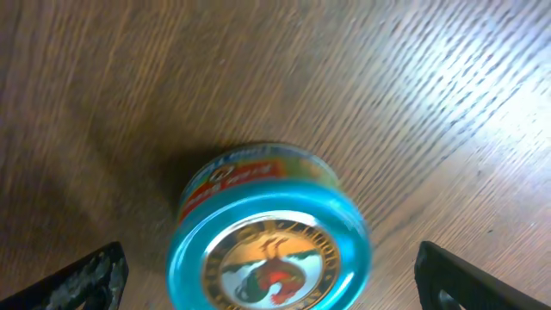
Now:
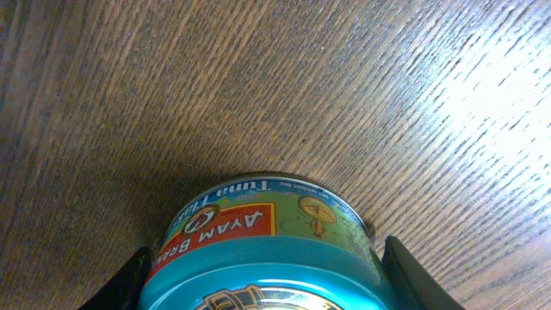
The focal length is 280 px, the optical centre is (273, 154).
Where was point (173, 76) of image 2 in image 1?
[110, 95]
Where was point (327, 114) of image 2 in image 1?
[236, 110]
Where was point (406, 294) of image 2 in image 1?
on the gripper
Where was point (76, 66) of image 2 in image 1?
[29, 95]
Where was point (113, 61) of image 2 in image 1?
[60, 88]
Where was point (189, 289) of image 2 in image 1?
on the gripper
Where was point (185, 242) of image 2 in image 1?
on the gripper
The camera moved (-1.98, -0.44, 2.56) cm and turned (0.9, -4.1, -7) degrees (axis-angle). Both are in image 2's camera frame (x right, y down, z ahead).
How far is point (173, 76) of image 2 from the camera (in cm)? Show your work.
In image 1: (110, 95)
Lens distortion: small
With the camera's turn undone = (110, 95) rotated by (-0.9, 4.1, 7) degrees = (144, 84)
Shift in x = 144 − 173 = -29 px
Pixels from centre = 144 − 273 = -129 px
Depth = (focal length × move right − pixels from centre × move ahead) / shift = (280 × (-1.98) − (-129) × 2.56) / (-29) = (-554.4 − (-330.24)) / (-29) = -224.16 / (-29) = 7.7 cm
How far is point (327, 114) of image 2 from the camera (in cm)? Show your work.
In image 1: (236, 110)
Lens distortion: small
With the camera's turn undone = (236, 110) rotated by (-0.9, 4.1, 7) degrees = (262, 112)
Shift in x = 262 − 327 = -65 px
Pixels from centre = 262 − 273 = -11 px
Depth = (focal length × move right − pixels from centre × move ahead) / shift = (280 × (-1.98) − (-11) × 2.56) / (-65) = (-554.4 − (-28.16)) / (-65) = -526.24 / (-65) = 8.1 cm
